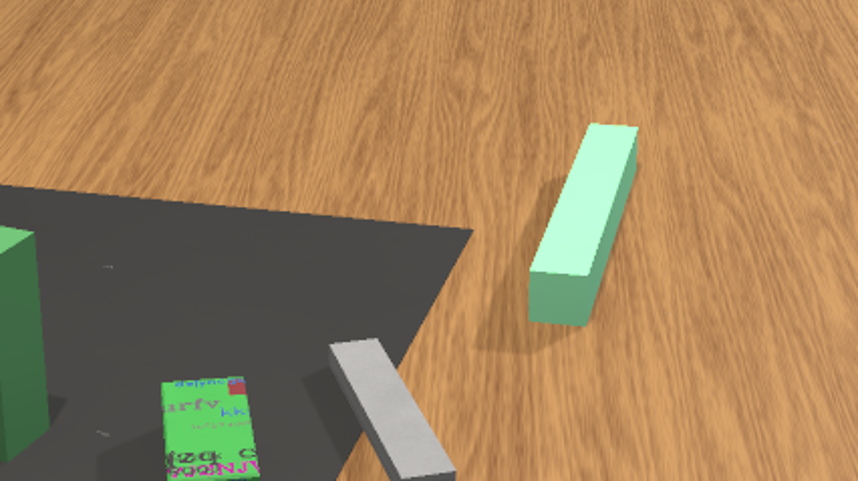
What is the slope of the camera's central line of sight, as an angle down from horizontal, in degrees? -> 23
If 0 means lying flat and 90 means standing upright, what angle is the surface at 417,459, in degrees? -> 0
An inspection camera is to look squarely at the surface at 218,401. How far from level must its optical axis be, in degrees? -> 90
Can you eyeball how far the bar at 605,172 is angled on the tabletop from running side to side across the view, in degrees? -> 78
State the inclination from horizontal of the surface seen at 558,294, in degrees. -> 90
